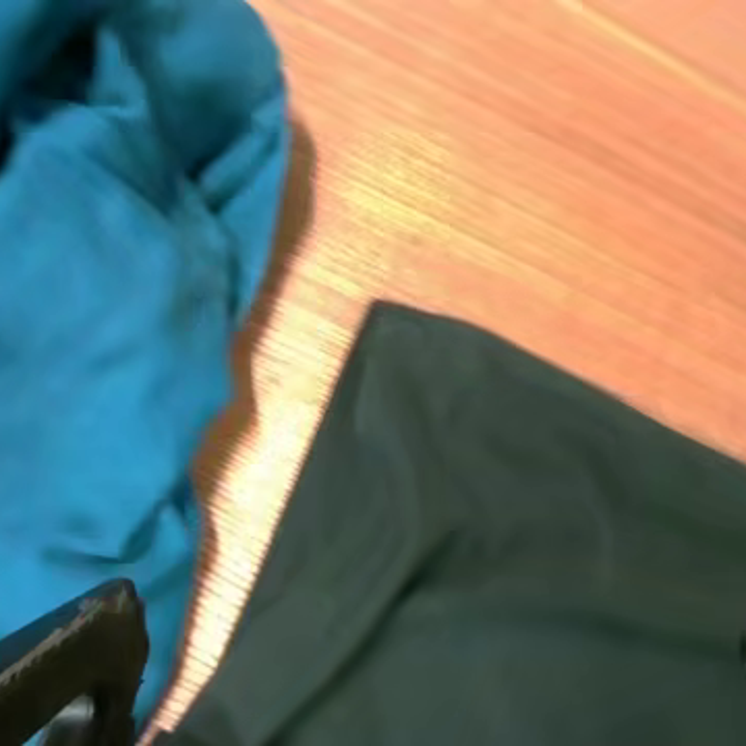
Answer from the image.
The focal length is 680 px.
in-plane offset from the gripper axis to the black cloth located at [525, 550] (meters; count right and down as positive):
[0.03, 0.10]
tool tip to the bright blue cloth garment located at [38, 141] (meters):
0.20
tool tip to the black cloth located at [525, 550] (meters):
0.17
